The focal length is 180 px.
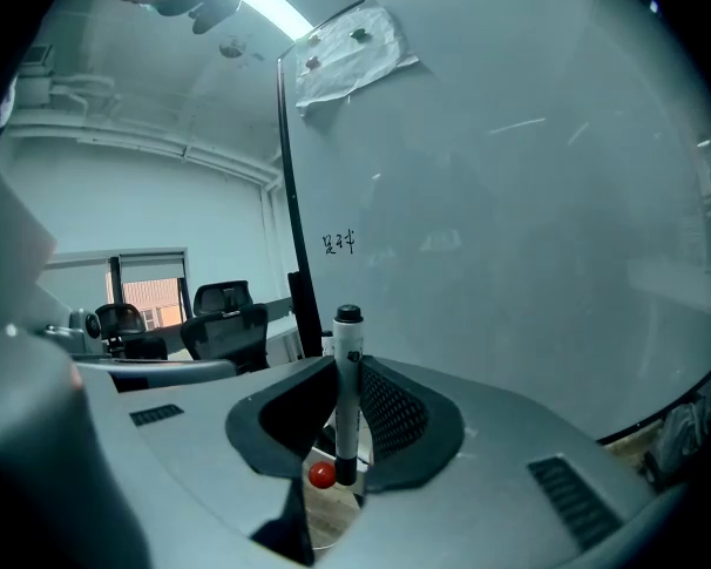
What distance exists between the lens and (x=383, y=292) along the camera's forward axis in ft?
0.651

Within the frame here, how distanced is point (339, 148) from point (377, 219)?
0.115m

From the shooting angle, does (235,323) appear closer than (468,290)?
No

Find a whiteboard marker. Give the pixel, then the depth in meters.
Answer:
[346, 336], 0.100 meters

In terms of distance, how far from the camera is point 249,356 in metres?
0.929

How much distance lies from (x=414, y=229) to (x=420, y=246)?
0.74 inches

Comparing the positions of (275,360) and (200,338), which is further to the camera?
(275,360)

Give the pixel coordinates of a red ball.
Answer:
[322, 476]

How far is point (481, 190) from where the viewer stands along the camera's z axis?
0.435 ft

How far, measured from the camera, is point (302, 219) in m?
0.243

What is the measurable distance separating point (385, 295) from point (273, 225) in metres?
2.711

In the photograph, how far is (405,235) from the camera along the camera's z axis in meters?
0.176

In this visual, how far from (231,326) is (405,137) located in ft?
3.450

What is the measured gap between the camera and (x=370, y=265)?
20.1 cm

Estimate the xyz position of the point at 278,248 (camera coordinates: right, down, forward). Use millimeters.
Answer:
(-1145, -537, 2471)

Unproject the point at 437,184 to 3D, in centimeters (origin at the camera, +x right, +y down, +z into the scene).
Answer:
(8.1, -9.7, 15.1)

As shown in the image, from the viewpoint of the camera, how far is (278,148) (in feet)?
6.688

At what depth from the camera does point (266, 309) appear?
1.033 m

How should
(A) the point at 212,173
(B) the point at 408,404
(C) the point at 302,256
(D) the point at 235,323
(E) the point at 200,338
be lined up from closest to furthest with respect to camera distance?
(B) the point at 408,404 → (C) the point at 302,256 → (E) the point at 200,338 → (D) the point at 235,323 → (A) the point at 212,173
